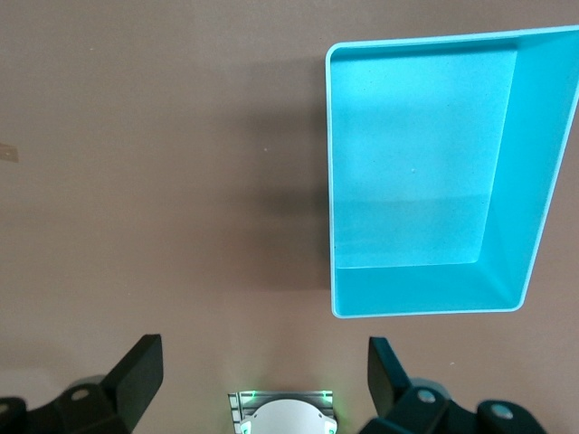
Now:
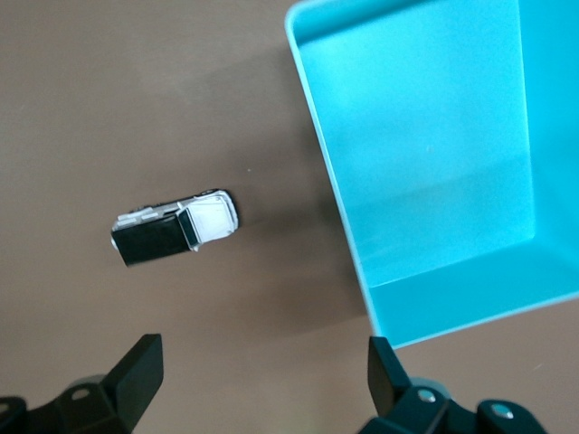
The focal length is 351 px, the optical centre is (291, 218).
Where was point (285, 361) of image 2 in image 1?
[252, 310]
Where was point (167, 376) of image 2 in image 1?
[153, 299]
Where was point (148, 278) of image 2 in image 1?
[159, 215]
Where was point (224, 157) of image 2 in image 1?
[248, 134]
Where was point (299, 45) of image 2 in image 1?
[332, 62]
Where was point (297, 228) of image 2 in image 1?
[291, 206]
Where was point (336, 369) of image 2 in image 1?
[292, 327]
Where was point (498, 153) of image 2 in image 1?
[466, 188]
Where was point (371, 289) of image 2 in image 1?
[337, 270]
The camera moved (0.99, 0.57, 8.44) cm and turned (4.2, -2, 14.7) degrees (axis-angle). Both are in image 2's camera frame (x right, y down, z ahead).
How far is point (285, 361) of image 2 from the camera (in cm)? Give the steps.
In image 1: (252, 310)
Lens distortion: small
Without the rotation = (252, 310) rotated by (-4.2, 2, -14.7) degrees = (292, 343)
Disparity in y = 343 - 361 = -18 px
Pixels from centre = 343 - 218 = 125 px
Depth = (focal length × move down - pixels from centre × move ahead) / disparity = (351 × 0.57 - 125 × 8.44) / (-18) = (200.07 - 1055) / (-18) = -854.93 / (-18) = 47.5 cm
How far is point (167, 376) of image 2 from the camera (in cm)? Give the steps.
In image 1: (153, 299)
Lens distortion: small
Without the rotation = (153, 299) rotated by (-4.2, 2, -14.7) degrees = (192, 357)
Disparity in x = 192 - 167 = 25 px
Pixels from centre = 192 - 291 = -99 px
Depth = (focal length × move right - pixels from centre × move ahead) / disparity = (351 × 0.99 - (-99) × 8.44) / 25 = (347.49 - (-835.56)) / 25 = 1183.05 / 25 = 47.3 cm
